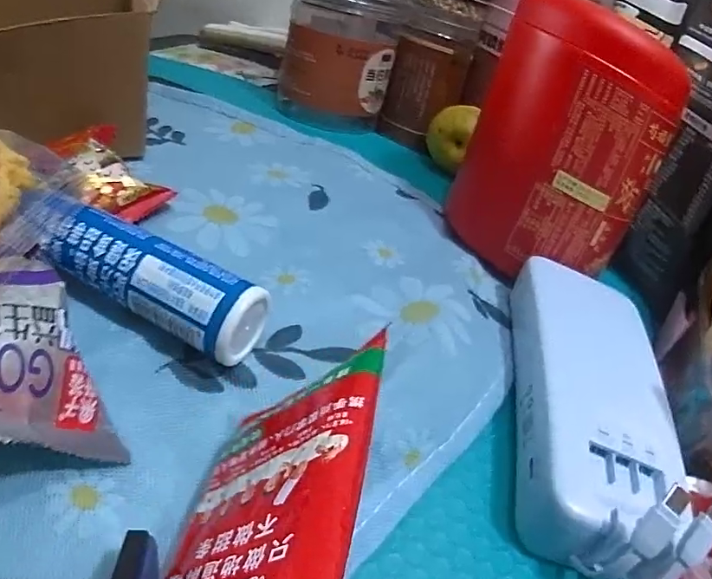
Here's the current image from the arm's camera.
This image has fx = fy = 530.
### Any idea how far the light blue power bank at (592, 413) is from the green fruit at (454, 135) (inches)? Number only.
9.4

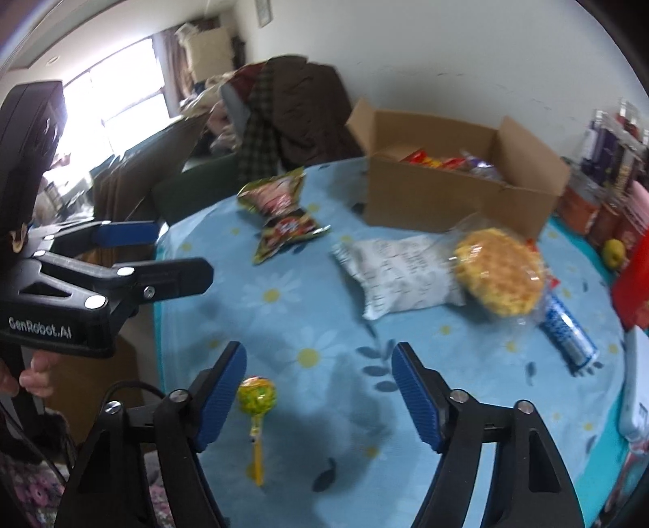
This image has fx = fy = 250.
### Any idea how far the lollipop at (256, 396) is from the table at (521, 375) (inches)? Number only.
8.2

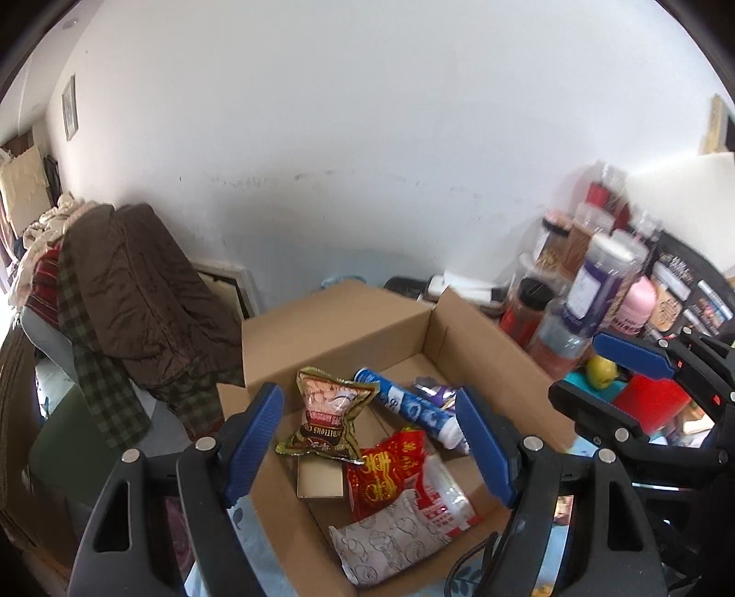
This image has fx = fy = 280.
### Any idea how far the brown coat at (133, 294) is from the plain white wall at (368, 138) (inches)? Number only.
23.1

